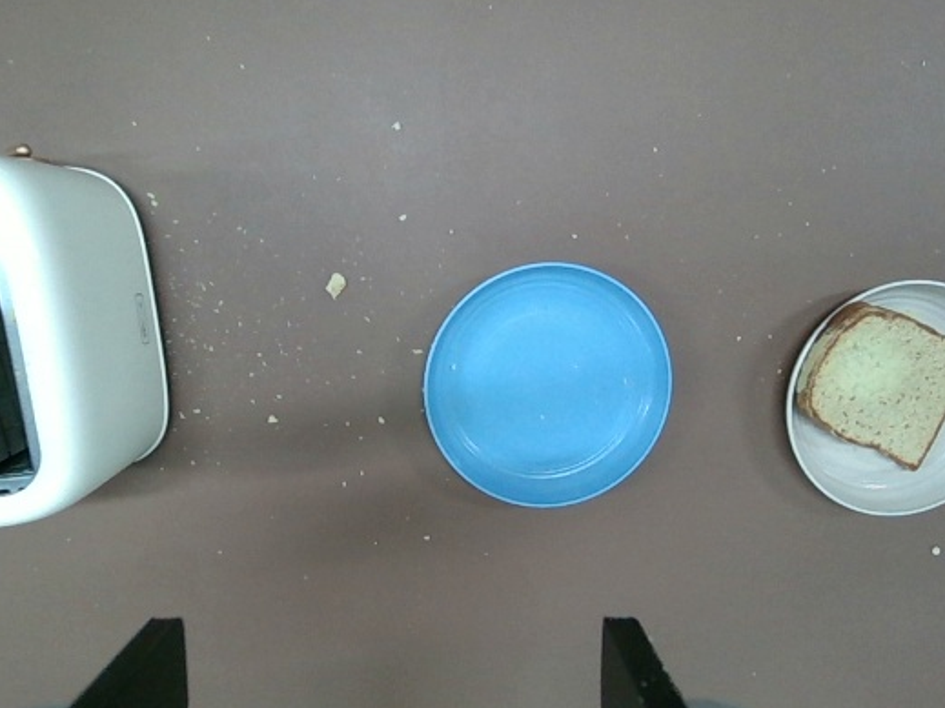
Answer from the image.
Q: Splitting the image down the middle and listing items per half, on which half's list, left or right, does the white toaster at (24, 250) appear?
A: Left
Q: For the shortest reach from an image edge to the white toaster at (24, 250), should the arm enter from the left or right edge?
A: Left
